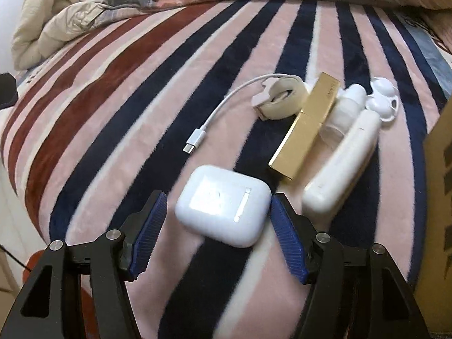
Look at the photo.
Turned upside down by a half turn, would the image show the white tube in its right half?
no
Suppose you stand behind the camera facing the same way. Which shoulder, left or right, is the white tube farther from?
left
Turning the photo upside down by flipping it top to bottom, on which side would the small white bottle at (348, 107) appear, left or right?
right
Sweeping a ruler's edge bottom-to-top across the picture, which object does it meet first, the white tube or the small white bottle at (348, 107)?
the white tube
